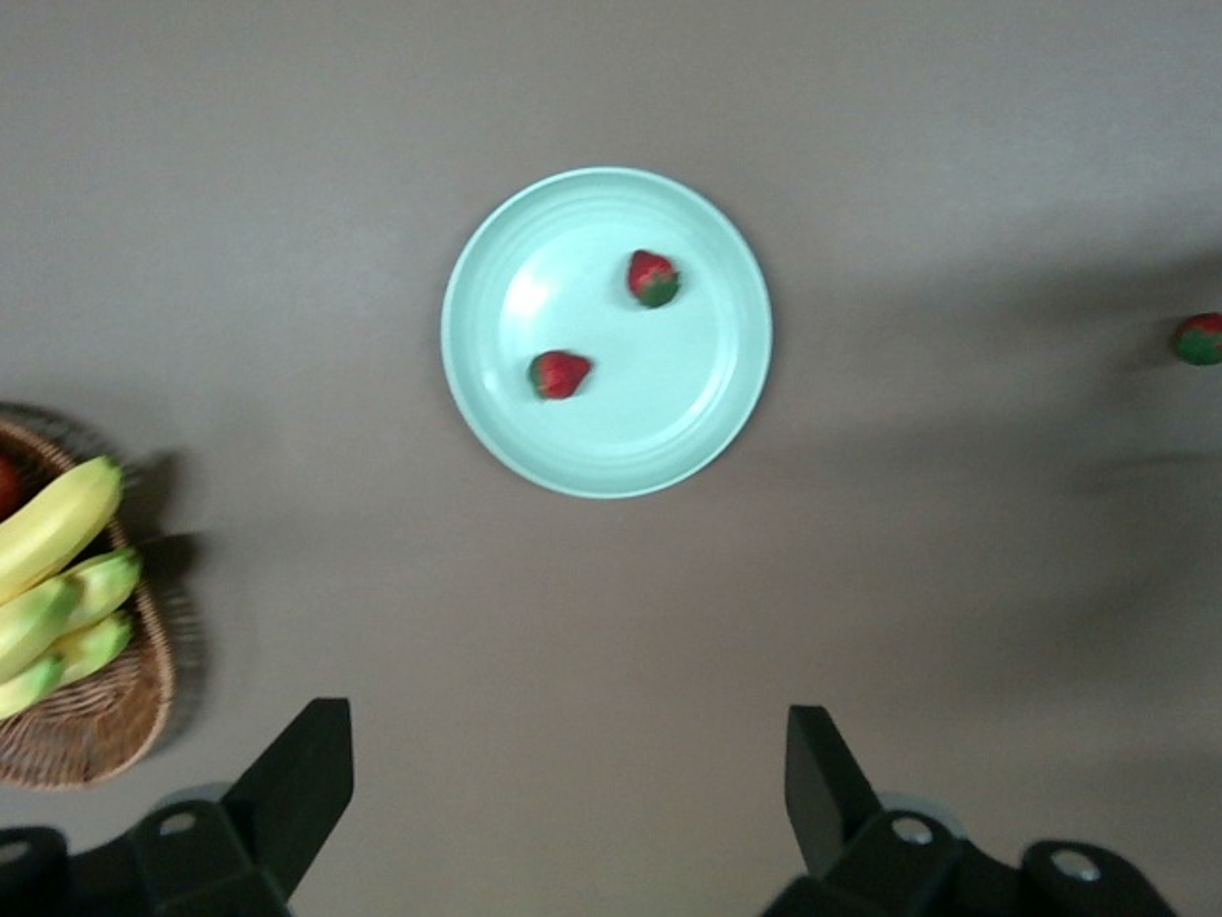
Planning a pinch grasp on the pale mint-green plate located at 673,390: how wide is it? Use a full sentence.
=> Edge to edge, the pale mint-green plate located at 673,390 spans 20.0cm.
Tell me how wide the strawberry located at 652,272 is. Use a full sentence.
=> To fit around the strawberry located at 652,272, the fingers should spread 3.0cm.
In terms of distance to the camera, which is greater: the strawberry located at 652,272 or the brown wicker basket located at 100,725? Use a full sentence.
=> Seen from the camera, of the strawberry located at 652,272 and the brown wicker basket located at 100,725 the further one is the brown wicker basket.
